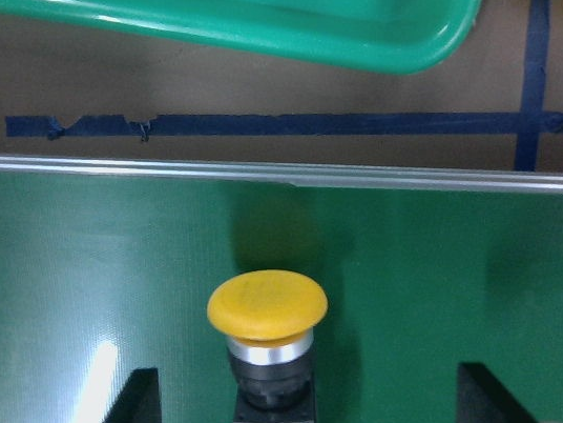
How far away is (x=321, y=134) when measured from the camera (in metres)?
0.23

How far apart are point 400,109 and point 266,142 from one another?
6.4 cm

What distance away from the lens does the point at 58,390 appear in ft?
0.64

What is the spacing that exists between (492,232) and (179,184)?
0.356ft

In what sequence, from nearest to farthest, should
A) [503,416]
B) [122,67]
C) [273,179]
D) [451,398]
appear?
[503,416] → [273,179] → [451,398] → [122,67]

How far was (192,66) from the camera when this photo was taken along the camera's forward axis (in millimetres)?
223

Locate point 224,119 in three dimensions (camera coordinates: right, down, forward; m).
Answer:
(-0.027, -0.044, 0.230)

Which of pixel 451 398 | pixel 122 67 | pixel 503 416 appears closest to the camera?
pixel 503 416

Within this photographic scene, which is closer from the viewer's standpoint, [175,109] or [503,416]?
[503,416]

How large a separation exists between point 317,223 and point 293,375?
2.03 inches

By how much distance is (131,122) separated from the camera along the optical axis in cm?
23.1

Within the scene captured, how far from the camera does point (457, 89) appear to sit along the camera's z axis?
0.22 m

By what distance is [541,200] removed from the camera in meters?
0.17

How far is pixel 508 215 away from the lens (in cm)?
16.7

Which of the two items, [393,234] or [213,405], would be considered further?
[213,405]

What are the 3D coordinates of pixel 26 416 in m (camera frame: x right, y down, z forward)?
(-0.104, 0.084, 0.199)

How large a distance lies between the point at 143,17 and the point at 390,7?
105 millimetres

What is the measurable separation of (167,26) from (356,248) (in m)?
0.12

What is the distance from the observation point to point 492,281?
0.572 feet

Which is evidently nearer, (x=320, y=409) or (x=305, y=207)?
(x=305, y=207)

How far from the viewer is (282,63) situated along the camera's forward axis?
0.727 feet

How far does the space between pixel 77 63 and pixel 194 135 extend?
0.06 meters

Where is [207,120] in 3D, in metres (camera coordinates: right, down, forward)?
(-0.035, -0.043, 0.230)
